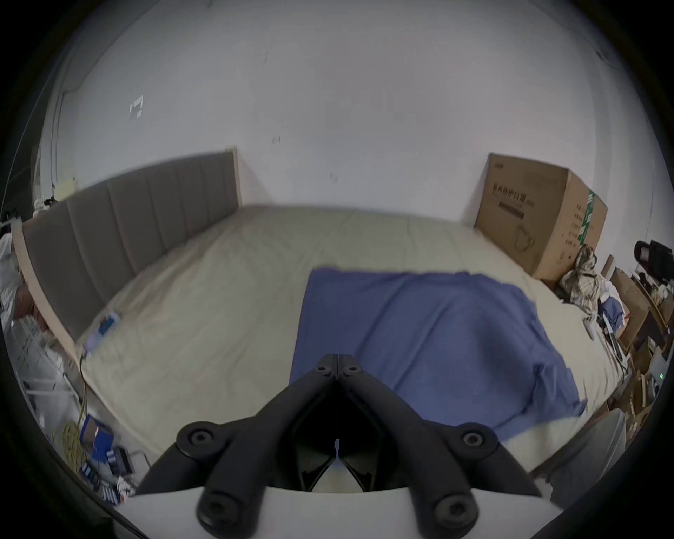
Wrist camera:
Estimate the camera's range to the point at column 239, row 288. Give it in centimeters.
approximately 43.6 cm

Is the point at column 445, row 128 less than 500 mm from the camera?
no

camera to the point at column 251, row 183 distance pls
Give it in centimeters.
approximately 106.4 cm

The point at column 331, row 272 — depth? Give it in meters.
approximately 0.516 m

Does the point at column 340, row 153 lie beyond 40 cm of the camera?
yes

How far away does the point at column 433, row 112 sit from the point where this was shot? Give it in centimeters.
approximately 76.7 cm

